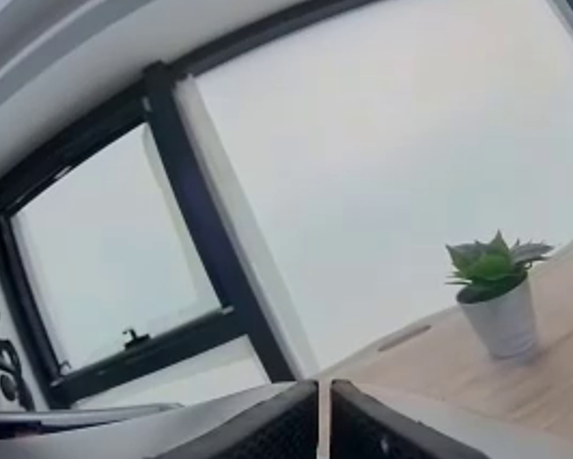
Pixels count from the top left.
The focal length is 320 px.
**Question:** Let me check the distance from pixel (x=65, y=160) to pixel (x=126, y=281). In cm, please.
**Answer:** ~51.1cm.

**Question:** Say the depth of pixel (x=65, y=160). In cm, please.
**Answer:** ~110.8cm.

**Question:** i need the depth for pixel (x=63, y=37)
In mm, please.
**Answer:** ~812mm.

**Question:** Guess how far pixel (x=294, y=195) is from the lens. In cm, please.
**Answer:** ~105.2cm.

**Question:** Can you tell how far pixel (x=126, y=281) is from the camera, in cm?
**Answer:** ~110.5cm.

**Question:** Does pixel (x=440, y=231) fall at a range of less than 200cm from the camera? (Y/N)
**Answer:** Y.

